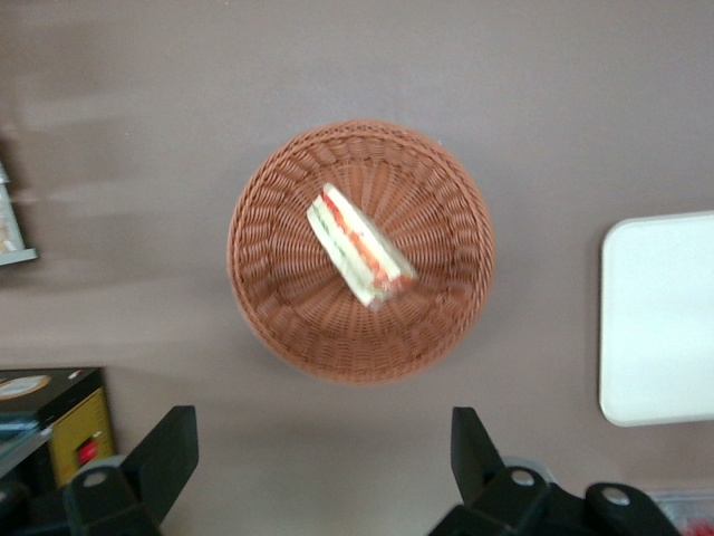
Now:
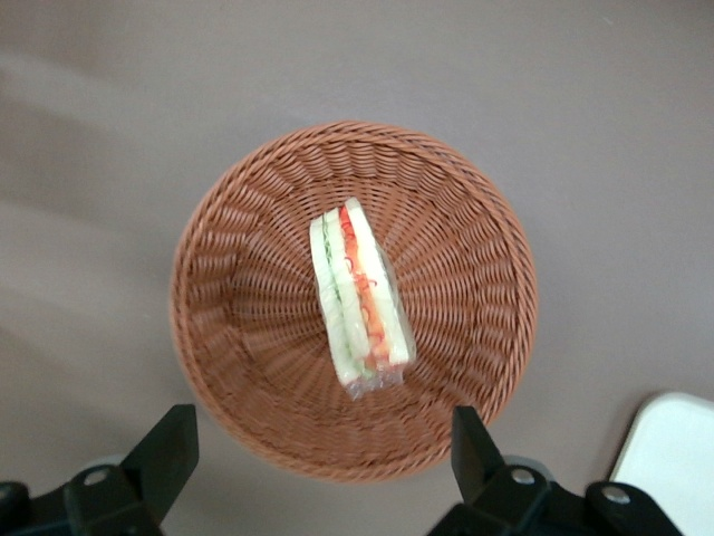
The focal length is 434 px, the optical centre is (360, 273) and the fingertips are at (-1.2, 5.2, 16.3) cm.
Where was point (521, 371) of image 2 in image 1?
[492, 253]
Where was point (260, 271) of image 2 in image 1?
[288, 260]
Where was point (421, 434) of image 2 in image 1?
[444, 324]
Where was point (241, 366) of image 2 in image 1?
[303, 330]
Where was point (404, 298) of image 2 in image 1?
[392, 236]
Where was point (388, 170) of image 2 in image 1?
[343, 153]
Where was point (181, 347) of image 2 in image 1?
[258, 332]
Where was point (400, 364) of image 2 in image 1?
[396, 278]
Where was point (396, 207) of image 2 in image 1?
[360, 175]
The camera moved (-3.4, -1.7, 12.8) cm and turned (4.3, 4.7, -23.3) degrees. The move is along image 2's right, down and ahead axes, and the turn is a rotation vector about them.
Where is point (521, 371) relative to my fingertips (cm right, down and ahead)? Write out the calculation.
Match in image 1: (492, 253)
Lens distortion: small
With the camera's turn undone = (492, 253) rotated by (-4.3, -4.7, 23.3) degrees = (446, 331)
Parallax in x = 446 - 521 = -75 px
Pixels from centre = 446 - 360 = 86 px
Depth = (focal length · move right - pixels from centre · move ahead) / parallax = (434 · (-3.4) - 86 · 12.8) / (-75) = (-1475.6 - 1100.8) / (-75) = -2576.4 / (-75) = 34.4 cm
Right of the camera = (x - centre x) · depth / focal length = (521 - 360) · 34.4 / 434 = 12.8 cm
Down from the camera = (y - centre y) · depth / focal length = (371 - 273) · 34.4 / 434 = 7.8 cm
Offset = (right, down, depth) - fingertips = (12.8, 7.8, 34.4) - (-1.2, 5.2, 16.3) = (14.0, 2.6, 18.1) cm
If I closed now, would that point be between the fingertips? no
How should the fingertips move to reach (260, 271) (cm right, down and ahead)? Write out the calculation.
Match in image 1: (288, 260)
Lens distortion: small, but there's too little parallax to triangulate reliably
Depth ≈ 38.3 cm
Right of the camera = (x - centre x) · depth / focal length = (260 - 360) · 38.3 / 434 = -8.8 cm
Down from the camera = (y - centre y) · depth / focal length = (271 - 273) · 38.3 / 434 = -0.2 cm
Offset = (right, down, depth) - fingertips = (-8.8, -0.2, 38.3) - (-1.2, 5.2, 16.3) = (-7.6, -5.4, 22.0) cm
If I closed now, would that point be between the fingertips? no
